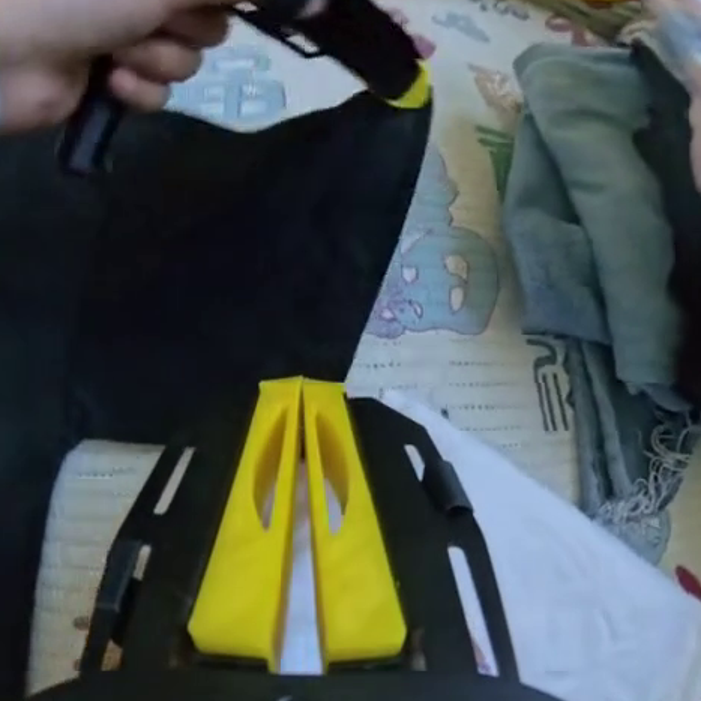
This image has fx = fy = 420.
From the camera's viewpoint, the farther of the point at column 21, row 294 and the point at column 494, row 526 is the point at column 21, row 294.
Along the camera's viewing axis, the point at column 595, row 478 is 22.8 cm out.
From the viewpoint of this photo, the point at column 57, row 677 is 14.4 cm away.
The estimated depth of the point at column 578, row 68 from the camera is 26.2 cm.
From the viewpoint of this photo, the point at column 219, row 125 is 27.4 cm away.
The camera sees the point at column 521, row 329 at a depth of 26.2 cm.
The distance of the point at column 21, row 294 from the point at column 57, row 677 is about 22.5 cm.
The point at column 595, row 478 lies at a distance from the point at column 219, row 125 of about 34.2 cm.
